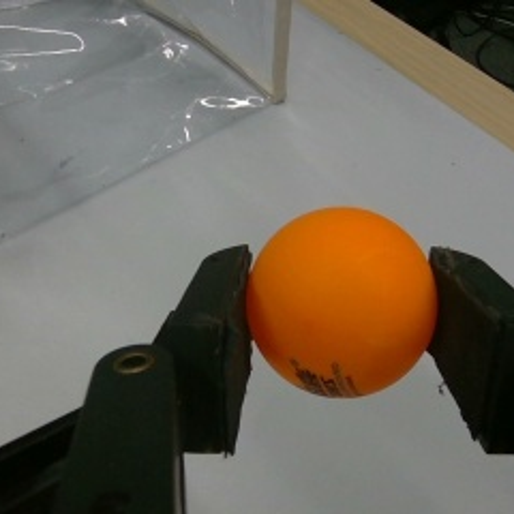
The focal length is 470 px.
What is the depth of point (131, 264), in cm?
26.9
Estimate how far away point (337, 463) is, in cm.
22.3
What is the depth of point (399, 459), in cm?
22.7
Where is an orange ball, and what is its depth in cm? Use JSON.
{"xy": [341, 300], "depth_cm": 7.1}
